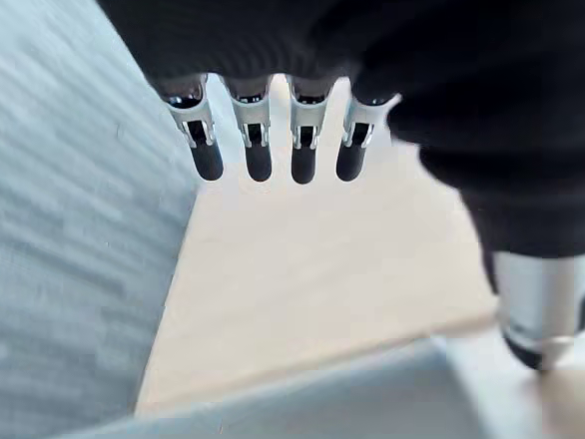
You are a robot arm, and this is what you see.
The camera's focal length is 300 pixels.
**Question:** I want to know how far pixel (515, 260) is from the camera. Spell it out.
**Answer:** Sixty millimetres

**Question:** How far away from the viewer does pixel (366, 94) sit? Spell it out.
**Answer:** Sixty-three millimetres

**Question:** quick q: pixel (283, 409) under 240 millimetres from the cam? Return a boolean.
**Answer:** True

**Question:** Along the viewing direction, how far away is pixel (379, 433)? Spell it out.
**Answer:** One hundred thirty-six millimetres

